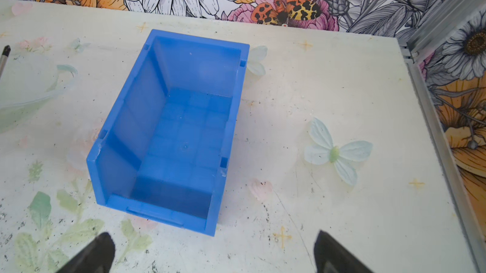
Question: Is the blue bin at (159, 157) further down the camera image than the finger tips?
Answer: no

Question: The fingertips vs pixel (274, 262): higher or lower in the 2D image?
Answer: higher

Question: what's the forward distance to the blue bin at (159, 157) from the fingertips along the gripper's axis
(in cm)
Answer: 21.8 cm

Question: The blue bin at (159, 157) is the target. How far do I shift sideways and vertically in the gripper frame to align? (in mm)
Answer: left: 87 mm, then down: 109 mm

